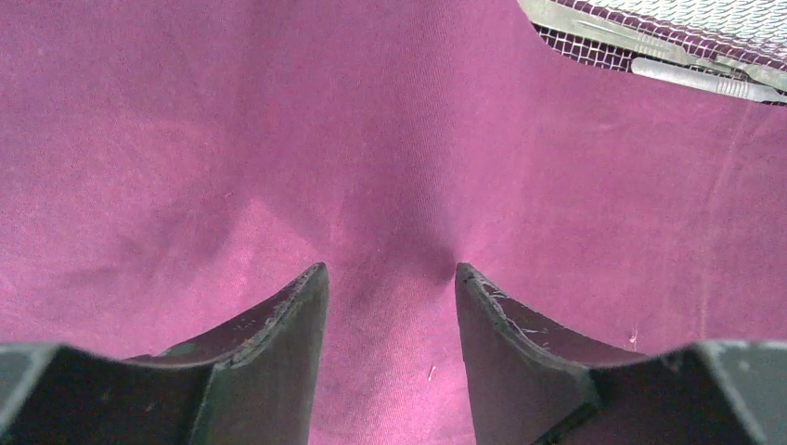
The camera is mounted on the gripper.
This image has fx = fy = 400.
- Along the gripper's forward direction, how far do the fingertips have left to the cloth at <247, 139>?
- 2.4 in from the fingertips.
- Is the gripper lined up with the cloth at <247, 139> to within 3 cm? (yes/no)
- No.
